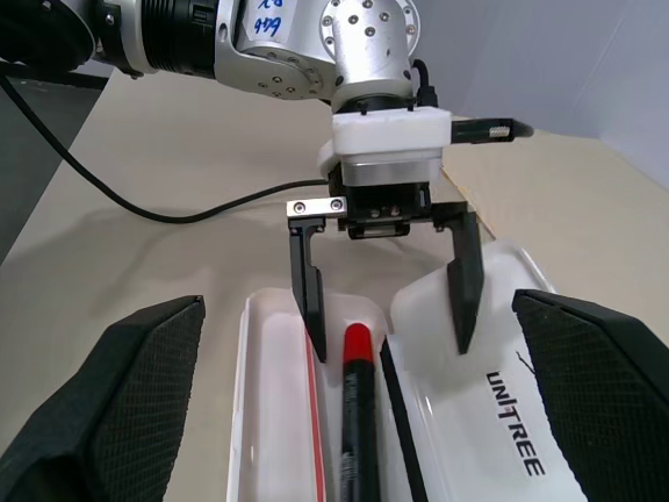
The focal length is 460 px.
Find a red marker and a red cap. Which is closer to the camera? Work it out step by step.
Red marker: at (359, 467), depth ≈ 21.2 cm
Red cap: at (357, 345), depth ≈ 27.0 cm
Depths: 21.2 < 27.0
Closer to the camera: red marker
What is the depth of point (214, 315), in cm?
27.9
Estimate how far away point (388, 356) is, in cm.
26.8
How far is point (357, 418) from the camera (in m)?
0.231
